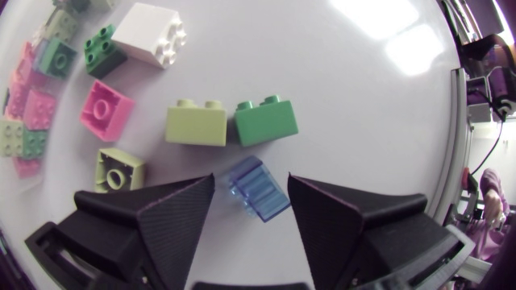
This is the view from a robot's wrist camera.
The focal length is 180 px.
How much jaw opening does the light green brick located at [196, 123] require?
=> 2.0 centimeters
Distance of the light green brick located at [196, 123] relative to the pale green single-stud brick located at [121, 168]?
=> 6.1 centimeters
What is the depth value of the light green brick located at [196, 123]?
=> 9.0 centimeters
